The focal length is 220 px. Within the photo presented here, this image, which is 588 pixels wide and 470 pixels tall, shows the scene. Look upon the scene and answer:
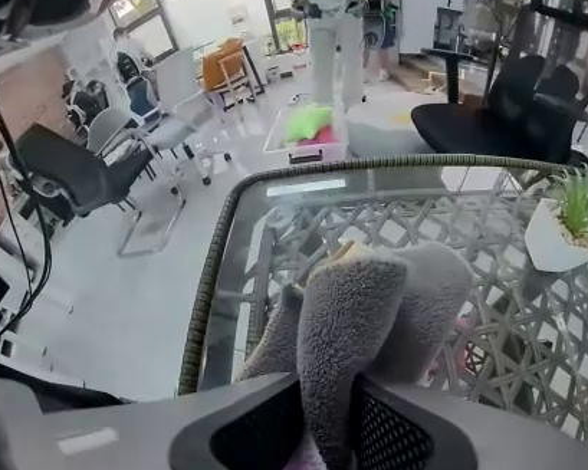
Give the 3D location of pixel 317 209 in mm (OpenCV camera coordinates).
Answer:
(24, -28, 232)

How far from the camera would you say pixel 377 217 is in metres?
0.209

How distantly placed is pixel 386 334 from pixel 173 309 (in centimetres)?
119.2

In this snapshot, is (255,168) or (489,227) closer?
(489,227)

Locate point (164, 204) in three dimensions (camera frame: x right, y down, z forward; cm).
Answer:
(-101.3, -25.3, 162.1)

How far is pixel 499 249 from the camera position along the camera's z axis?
0.152 m

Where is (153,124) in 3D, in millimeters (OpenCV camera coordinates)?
(-1336, -1059, 1830)

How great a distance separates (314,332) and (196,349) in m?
0.124

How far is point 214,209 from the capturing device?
1.415m

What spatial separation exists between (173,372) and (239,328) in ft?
3.217

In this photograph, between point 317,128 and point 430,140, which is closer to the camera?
point 430,140

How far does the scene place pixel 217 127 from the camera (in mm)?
2410

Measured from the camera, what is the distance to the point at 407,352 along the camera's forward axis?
3.31 inches

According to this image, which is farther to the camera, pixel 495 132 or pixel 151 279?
pixel 151 279

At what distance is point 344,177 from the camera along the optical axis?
0.826 feet

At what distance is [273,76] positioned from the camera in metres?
3.212

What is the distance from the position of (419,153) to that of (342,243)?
3.878ft

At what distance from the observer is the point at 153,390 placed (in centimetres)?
78.2

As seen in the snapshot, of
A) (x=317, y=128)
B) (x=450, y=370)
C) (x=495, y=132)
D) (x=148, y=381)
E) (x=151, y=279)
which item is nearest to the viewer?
(x=450, y=370)

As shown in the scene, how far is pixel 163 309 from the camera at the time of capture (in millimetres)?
1031

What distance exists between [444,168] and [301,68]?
373.5cm

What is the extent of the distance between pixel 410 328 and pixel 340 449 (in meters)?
0.068

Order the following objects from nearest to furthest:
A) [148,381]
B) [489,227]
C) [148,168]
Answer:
[489,227]
[148,381]
[148,168]
